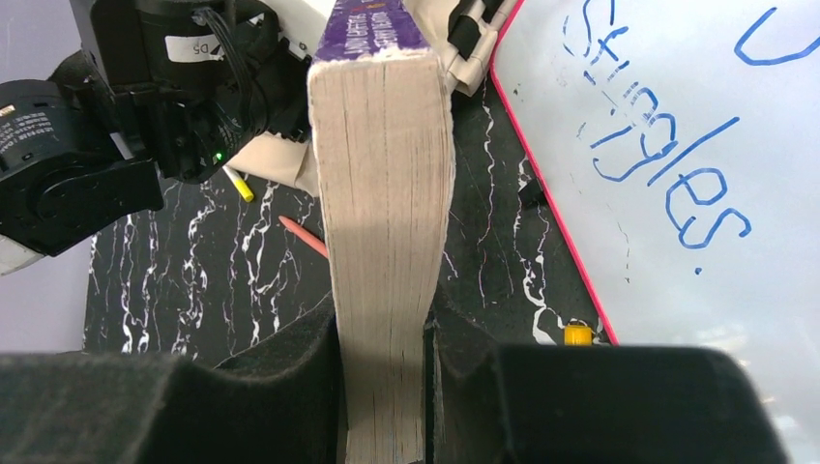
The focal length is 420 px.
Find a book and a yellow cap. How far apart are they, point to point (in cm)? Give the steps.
Book: at (377, 89), depth ≈ 6.9 cm
Yellow cap: at (576, 333), depth ≈ 34.2 cm
Gap across the image ≈ 17.5 cm
Depth gap = 34.2 − 6.9 = 27.3 cm
Total distance = √(gap across the image² + depth gap²) = √(17.5² + 27.3²) = 32.4 cm
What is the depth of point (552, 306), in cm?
36.7
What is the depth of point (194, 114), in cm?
24.4
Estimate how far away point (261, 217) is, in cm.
52.4
